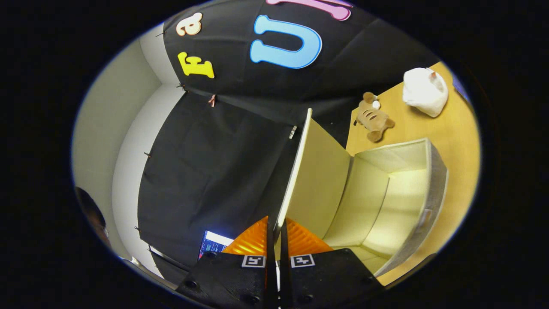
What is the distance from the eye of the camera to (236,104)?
1.02m

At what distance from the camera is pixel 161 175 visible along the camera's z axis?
822mm

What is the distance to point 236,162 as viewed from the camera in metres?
0.92

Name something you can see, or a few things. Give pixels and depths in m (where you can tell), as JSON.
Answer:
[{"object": "open storage box", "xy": [435, 193]}, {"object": "table", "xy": [454, 128]}, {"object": "plush toy", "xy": [374, 117], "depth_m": 0.396}, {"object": "lid", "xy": [315, 180]}]

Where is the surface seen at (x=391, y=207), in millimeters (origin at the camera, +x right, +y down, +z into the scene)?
(300, 143, 262)

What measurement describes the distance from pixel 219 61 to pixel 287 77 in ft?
1.45

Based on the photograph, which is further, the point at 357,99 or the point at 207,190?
the point at 207,190

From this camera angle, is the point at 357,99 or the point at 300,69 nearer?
the point at 300,69

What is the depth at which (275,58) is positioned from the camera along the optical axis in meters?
0.50

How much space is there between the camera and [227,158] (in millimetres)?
920

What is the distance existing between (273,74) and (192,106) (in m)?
0.84

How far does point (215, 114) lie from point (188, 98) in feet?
1.48

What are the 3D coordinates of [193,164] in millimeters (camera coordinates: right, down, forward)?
(-612, 33, 891)

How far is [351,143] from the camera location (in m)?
0.62

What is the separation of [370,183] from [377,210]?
4.10 inches

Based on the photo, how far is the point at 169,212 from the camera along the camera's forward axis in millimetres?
766

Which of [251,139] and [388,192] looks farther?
[251,139]

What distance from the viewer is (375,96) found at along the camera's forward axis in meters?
0.43
